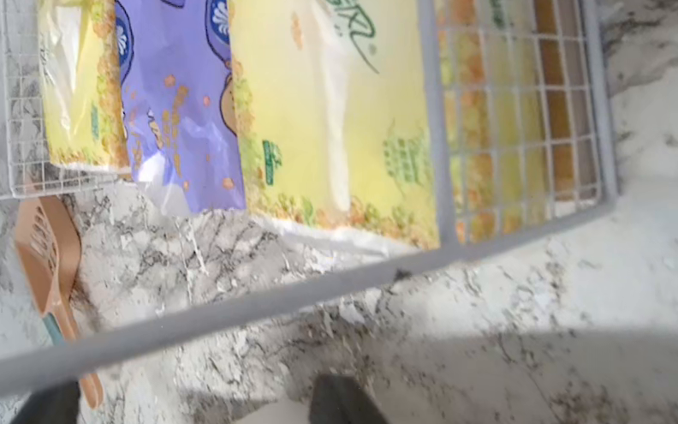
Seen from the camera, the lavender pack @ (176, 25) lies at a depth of 22 cm.
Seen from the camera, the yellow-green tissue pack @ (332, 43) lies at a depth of 17 cm.
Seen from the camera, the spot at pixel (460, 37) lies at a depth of 15 cm.
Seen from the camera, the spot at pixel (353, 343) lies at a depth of 27 cm.
